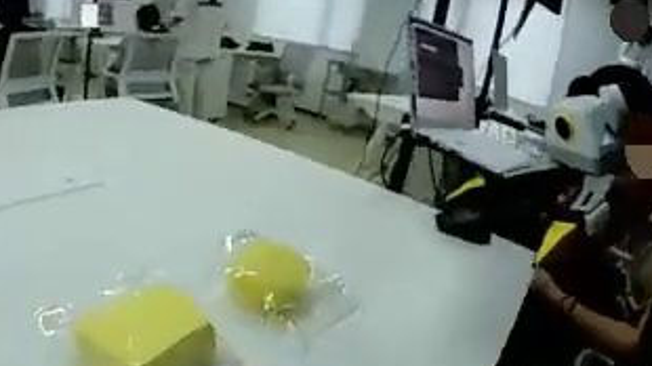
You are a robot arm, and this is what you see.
Planning a pinch grasp on the rounded yellow silicone block at [268, 272]: how wide is it (mm)? Format: JSON
Answer:
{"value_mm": 78}
Between the square yellow block at [146, 346] and the rounded yellow silicone block at [268, 272], which is nearer the lens? Format: JSON
Answer:
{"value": "square yellow block"}
